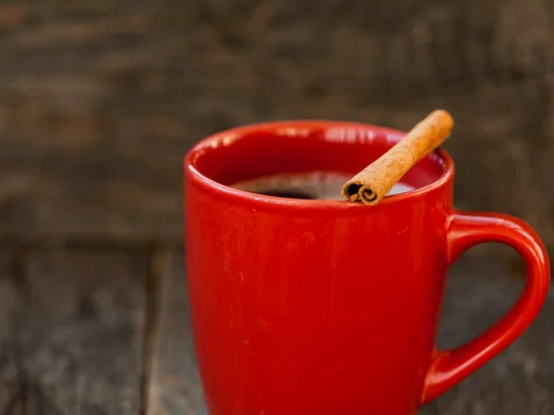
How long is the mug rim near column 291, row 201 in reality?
8.4 centimeters
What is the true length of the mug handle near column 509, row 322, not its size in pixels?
6.2 centimeters
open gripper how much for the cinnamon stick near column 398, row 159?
0.8 centimeters
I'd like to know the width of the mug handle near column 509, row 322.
3.1 centimeters
